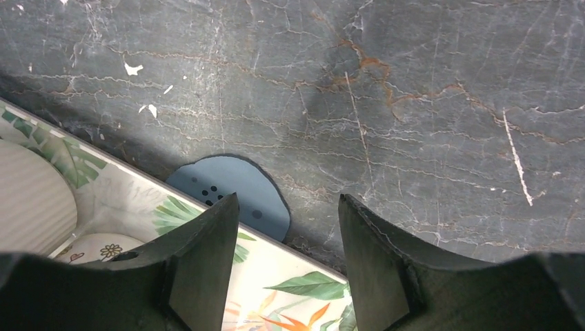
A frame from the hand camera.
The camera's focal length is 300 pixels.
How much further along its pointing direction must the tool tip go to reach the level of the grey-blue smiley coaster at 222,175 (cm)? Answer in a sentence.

To be level with the grey-blue smiley coaster at 222,175, the gripper must still advance 3.7 cm.

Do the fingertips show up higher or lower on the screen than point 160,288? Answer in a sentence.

The fingertips are higher in the shot.

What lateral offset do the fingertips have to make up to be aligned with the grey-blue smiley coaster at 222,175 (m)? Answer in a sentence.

The left-right offset of the grey-blue smiley coaster at 222,175 with respect to the end effector is 0.043 m left.

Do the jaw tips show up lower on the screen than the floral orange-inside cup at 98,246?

No.

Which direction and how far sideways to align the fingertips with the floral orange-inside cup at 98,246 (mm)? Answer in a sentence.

I need to move sideways to line up with the floral orange-inside cup at 98,246, and the move is 127 mm left.

